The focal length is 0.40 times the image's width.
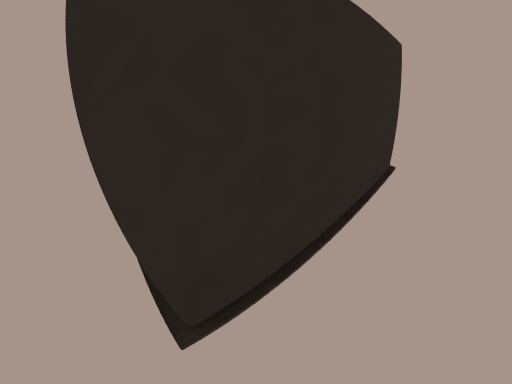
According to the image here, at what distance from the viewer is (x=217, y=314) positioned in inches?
54.02

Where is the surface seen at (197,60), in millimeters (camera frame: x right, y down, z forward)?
(-229, -515, 673)

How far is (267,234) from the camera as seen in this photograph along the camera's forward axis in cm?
140.1

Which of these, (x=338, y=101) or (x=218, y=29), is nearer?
(x=218, y=29)

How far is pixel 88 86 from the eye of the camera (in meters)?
0.46

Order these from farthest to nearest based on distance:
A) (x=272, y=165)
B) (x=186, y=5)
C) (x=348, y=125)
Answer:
(x=348, y=125), (x=272, y=165), (x=186, y=5)

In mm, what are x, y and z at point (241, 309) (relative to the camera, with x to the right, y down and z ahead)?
(-111, 903, 1408)

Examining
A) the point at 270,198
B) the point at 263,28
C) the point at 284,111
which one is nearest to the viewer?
the point at 263,28

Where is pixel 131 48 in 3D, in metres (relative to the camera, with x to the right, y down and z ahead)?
(-0.428, -0.493, 0.496)

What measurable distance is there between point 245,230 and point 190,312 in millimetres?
699

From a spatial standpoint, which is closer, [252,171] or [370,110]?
[252,171]

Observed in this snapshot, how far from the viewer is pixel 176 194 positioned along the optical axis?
848mm

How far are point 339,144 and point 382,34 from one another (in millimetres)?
1615

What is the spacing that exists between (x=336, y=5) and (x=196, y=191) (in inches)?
63.69

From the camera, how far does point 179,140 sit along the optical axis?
76.8cm

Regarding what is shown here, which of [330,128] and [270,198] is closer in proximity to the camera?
[270,198]

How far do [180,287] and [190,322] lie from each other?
0.42 metres

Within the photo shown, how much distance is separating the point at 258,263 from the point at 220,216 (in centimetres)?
61.1

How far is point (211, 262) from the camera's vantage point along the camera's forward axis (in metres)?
1.14

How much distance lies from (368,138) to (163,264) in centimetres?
229.5

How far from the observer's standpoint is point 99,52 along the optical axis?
16.90 inches

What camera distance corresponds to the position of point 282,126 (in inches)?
43.74

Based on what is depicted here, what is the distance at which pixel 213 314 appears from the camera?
1.36 meters
